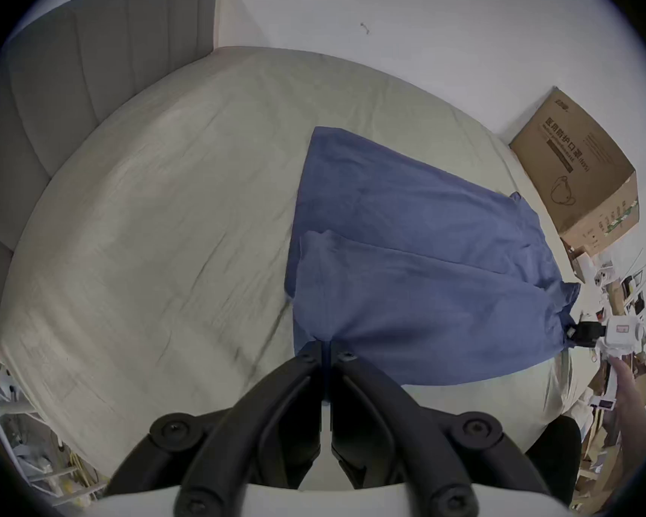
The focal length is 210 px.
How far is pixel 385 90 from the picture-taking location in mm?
495

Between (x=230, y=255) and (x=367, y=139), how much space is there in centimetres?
28.3

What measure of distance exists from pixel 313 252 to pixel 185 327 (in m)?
0.13

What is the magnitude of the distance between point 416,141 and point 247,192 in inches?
13.92

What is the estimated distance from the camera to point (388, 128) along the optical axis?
1.193 feet

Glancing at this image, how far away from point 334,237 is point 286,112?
26.1cm

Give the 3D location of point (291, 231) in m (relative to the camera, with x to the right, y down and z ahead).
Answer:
(-0.032, -0.027, 0.212)

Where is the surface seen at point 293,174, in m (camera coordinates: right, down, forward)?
(-0.036, -0.102, 0.248)

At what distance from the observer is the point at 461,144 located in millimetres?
452

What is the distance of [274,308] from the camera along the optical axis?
0.18m

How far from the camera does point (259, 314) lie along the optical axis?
17.1cm

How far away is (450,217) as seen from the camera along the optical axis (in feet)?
0.92

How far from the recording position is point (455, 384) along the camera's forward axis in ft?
0.57

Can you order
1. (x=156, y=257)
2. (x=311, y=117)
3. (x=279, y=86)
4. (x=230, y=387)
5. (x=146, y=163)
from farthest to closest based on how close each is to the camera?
(x=279, y=86) → (x=311, y=117) → (x=146, y=163) → (x=156, y=257) → (x=230, y=387)

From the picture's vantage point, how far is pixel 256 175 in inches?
9.25

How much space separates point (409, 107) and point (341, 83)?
20.2 cm

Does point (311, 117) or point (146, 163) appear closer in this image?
point (146, 163)

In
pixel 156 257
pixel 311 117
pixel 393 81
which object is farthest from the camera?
pixel 393 81

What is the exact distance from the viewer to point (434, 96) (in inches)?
25.75

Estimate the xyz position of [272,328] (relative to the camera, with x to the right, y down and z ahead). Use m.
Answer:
(-0.042, 0.058, 0.169)

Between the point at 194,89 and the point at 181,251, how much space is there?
0.41 meters

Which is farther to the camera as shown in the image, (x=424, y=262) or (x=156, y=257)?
(x=424, y=262)

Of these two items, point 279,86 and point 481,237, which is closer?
point 481,237
